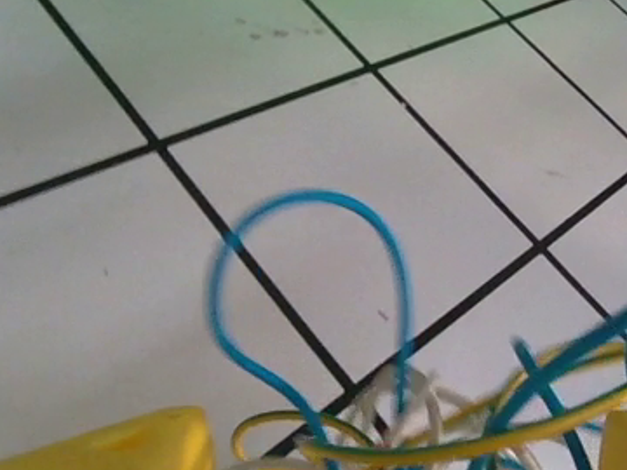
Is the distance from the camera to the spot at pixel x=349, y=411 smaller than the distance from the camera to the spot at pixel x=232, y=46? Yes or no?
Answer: yes
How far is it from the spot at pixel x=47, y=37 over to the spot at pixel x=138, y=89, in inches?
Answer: 1.4 in
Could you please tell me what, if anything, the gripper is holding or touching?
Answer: The gripper doesn't appear to be holding anything, though a tangle of cords lies between its yellow fingers at the bottom of the view.
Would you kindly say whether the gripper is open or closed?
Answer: It looks open.
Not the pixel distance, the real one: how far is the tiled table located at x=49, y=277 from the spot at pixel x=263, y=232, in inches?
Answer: 2.4 in
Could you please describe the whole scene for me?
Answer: A white surface with dark lines forming a grid of tiles fills most of the view, with a greenish tint near the top. A tangle of blue, yellow and white cords lies along the bottom, with one blue strand looping up toward the middle. Yellow parts, likely the gripper's fingers, show at the bottom left and bottom right edges.
